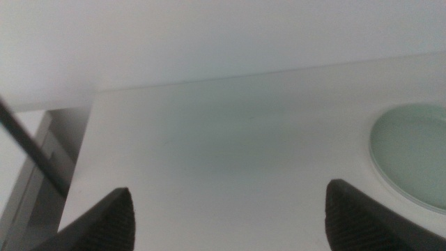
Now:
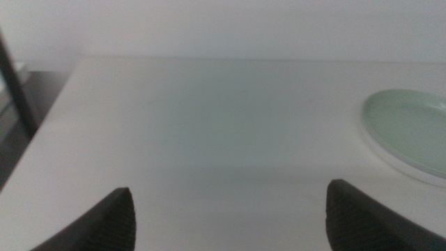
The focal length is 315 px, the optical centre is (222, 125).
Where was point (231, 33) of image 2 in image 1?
[235, 53]
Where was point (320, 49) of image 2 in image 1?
[328, 55]
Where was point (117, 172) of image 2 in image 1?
[144, 230]
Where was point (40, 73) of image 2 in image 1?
[61, 112]
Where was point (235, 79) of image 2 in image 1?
[243, 101]
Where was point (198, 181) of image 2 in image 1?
[216, 234]
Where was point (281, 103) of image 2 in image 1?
[289, 128]
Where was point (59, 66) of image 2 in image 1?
[77, 102]
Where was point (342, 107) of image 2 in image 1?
[351, 125]
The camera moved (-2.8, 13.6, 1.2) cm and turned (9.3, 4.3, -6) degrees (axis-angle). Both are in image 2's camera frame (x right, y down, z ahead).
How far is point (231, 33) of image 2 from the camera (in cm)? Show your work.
In image 1: (235, 53)
Lens distortion: small
With the camera's turn undone = (235, 53) rotated by (-9.3, -4.3, 6) degrees = (216, 106)
Parallax in y = 106 - 33 = 73 px
Pixels from centre = 106 - 125 = -19 px
Depth = (focal length * move down - pixels from centre * move ahead) / parallax = (315 * 13.6 - (-19) * 1.2) / 73 = (4284 - (-22.8)) / 73 = 4306.8 / 73 = 59.0 cm
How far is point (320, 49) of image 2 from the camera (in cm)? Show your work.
In image 1: (328, 55)
Lens distortion: small
With the camera's turn undone = (328, 55) rotated by (-9.3, -4.3, 6) degrees = (304, 118)
Parallax in y = 118 - 49 = 69 px
Pixels from centre = 118 - 125 = -7 px
Depth = (focal length * move down - pixels from centre * move ahead) / parallax = (315 * 13.6 - (-7) * 1.2) / 69 = (4284 - (-8.4)) / 69 = 4292.4 / 69 = 62.2 cm
